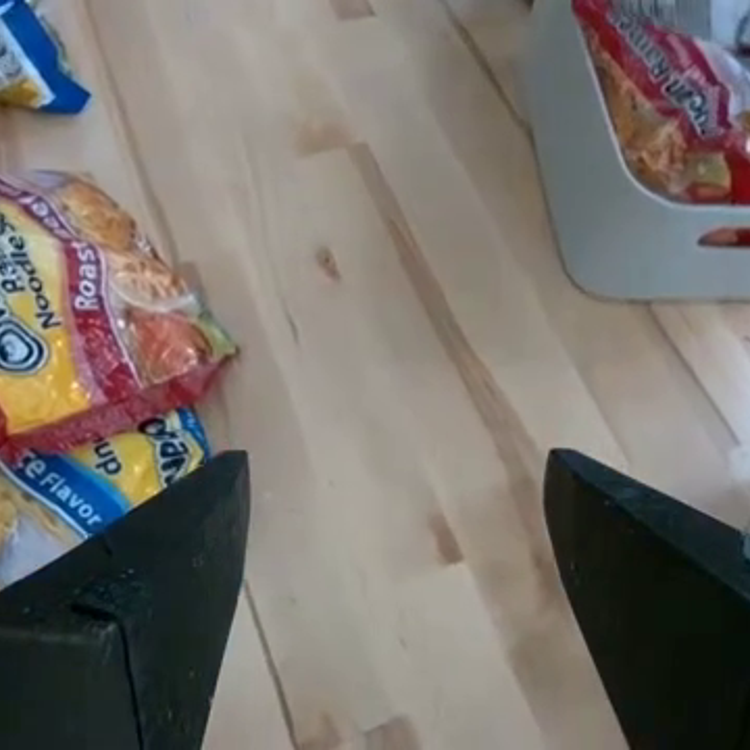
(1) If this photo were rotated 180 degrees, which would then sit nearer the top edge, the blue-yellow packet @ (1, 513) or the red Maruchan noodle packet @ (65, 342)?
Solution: the blue-yellow packet
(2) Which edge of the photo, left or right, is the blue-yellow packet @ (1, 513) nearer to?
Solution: left
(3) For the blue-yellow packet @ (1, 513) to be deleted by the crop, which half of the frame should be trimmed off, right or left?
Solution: left
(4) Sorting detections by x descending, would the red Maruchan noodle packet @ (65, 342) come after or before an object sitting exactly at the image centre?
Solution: after
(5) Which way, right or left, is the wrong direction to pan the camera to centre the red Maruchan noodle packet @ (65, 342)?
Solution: right
